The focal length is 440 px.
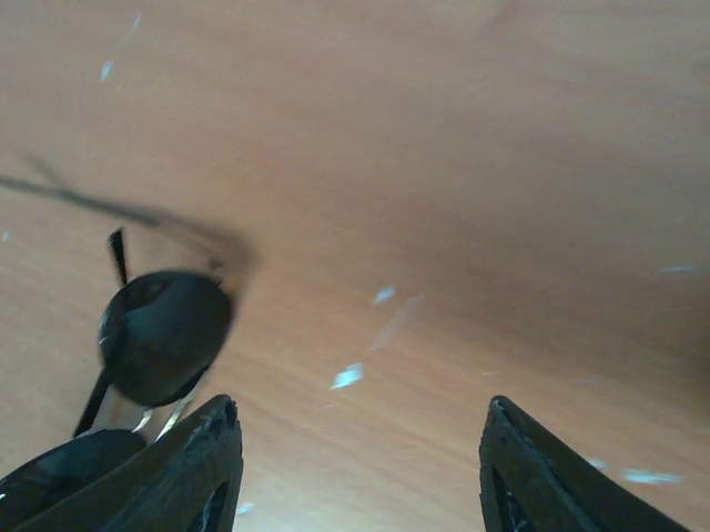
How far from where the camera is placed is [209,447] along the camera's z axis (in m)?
0.078

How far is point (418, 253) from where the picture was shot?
0.189 meters

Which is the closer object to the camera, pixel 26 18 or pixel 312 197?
pixel 312 197

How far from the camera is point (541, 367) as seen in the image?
170 mm

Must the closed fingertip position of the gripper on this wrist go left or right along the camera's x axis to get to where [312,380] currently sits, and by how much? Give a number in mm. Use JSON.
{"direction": "left", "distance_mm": 20}

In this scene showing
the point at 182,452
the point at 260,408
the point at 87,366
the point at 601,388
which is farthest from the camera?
the point at 87,366

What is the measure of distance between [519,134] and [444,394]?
4.57 inches

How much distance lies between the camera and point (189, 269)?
21.0cm

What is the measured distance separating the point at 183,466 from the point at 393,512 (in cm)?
12.9

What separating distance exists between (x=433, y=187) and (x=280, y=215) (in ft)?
0.236

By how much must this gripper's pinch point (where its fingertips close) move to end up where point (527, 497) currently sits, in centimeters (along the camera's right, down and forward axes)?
(2.8, 0.7, -2.3)

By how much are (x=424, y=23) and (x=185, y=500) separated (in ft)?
0.715

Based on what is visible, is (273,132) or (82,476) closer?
(82,476)

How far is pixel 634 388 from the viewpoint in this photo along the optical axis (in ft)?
0.531

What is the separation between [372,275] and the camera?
0.191 metres

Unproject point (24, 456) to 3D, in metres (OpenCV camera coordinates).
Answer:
(-0.159, 0.093, 0.207)

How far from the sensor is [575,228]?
0.177 m

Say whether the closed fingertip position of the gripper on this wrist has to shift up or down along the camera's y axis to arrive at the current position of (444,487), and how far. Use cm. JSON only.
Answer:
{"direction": "down", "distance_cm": 5.5}

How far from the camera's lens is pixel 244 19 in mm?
233

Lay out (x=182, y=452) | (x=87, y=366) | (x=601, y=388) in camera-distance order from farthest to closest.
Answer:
(x=87, y=366) > (x=601, y=388) > (x=182, y=452)

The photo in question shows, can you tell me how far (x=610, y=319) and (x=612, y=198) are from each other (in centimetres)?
5.0

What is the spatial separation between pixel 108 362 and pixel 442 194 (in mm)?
151

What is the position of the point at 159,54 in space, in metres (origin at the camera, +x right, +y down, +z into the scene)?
(-0.109, -0.117, 0.240)

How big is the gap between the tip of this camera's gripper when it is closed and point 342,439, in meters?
0.094

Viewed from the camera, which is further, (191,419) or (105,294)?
(105,294)

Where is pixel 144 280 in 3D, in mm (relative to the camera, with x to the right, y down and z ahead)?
(-80, 6, 164)

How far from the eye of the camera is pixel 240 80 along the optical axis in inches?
8.87
